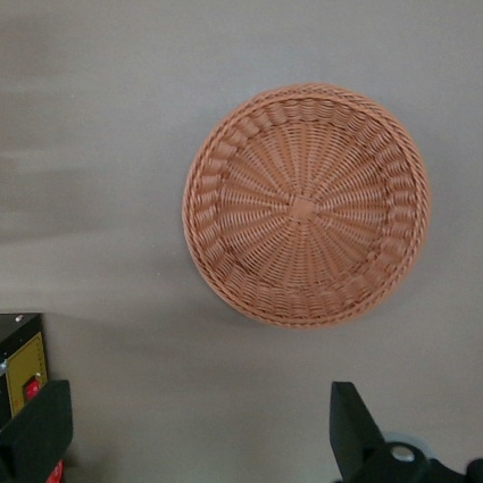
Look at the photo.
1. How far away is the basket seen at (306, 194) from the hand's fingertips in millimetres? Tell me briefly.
Straight-line range from the fingertips to the basket: 430mm.
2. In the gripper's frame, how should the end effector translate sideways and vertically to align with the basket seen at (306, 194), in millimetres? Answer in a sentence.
It's 103mm right and 51mm up.
